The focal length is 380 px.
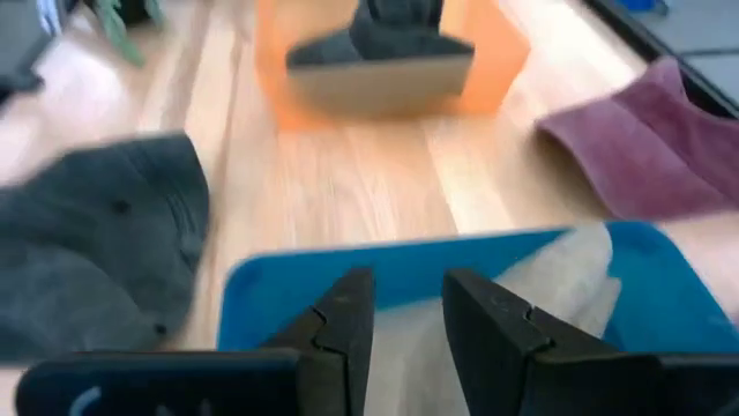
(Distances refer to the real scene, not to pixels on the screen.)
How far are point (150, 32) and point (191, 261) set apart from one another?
1.228 ft

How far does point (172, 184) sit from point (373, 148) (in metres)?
0.173

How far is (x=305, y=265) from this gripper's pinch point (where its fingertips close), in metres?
0.111

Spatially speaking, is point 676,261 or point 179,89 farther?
point 179,89

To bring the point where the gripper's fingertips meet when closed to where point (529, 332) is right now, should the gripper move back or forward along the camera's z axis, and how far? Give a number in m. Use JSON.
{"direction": "back", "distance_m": 0.044}

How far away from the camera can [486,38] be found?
41.1cm

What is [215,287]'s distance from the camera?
264mm

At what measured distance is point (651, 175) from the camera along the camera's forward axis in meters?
0.293

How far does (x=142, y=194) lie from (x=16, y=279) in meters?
0.092

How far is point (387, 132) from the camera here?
367 mm

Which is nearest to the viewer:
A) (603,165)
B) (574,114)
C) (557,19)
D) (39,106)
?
(603,165)

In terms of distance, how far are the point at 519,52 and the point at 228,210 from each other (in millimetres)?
296

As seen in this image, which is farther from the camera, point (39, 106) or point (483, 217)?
point (39, 106)

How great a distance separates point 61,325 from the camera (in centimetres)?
20.3

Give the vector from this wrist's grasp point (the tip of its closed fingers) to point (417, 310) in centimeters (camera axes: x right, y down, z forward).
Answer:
(1.6, 3.9, 10.9)

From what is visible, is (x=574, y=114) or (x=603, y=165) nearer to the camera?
(x=603, y=165)

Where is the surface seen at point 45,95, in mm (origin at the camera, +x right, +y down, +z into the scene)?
(-347, -123, 395)

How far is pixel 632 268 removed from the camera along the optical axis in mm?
227

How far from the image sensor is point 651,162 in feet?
0.964

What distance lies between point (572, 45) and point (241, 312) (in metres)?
0.503

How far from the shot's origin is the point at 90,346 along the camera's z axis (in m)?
0.199

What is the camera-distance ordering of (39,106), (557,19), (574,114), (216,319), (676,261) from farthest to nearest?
(557,19) → (39,106) → (574,114) → (216,319) → (676,261)

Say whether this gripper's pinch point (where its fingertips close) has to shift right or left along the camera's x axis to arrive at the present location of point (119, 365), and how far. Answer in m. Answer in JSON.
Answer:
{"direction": "left", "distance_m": 0.034}

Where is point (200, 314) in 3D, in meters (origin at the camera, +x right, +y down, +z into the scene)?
(-0.116, 0.070, 0.252)

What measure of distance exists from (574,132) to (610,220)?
0.256ft

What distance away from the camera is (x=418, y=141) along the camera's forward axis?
0.361m

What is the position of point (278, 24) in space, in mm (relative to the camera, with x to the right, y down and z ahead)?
(-111, -224, 447)
